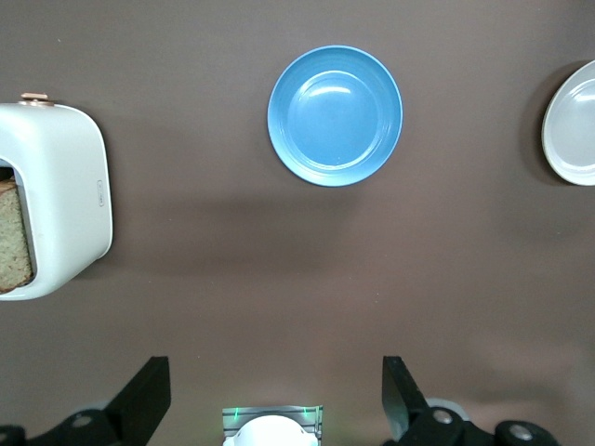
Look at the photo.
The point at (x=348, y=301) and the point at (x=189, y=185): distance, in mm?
Around 337 mm.
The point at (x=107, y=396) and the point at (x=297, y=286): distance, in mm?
Around 414 mm.
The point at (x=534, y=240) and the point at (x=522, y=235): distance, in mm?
Around 26 mm.
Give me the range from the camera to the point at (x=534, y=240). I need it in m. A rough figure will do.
0.64 m or so.
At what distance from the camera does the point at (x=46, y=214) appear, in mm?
It's about 403 mm away.
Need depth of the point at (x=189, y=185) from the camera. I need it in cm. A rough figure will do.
Approximately 56 cm.
